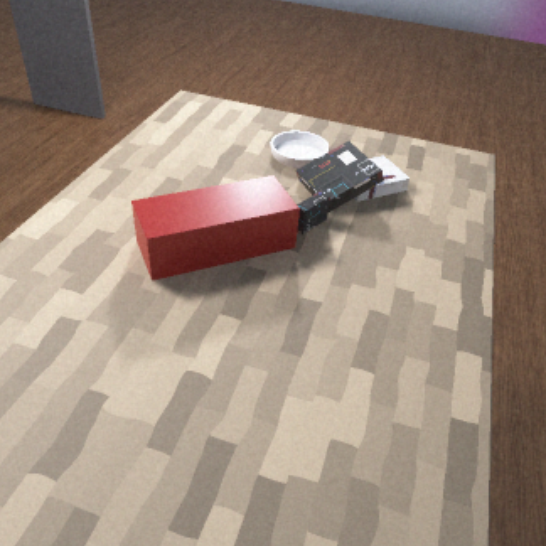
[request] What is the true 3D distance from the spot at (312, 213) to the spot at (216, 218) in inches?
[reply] 6.3
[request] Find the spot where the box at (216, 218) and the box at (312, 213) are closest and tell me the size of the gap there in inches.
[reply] 0.6
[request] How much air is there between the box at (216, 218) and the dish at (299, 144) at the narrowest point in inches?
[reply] 5.6
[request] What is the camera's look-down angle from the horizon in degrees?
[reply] 42
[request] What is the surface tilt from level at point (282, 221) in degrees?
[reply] 89
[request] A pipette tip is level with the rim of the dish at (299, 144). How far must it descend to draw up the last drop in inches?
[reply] 0.6
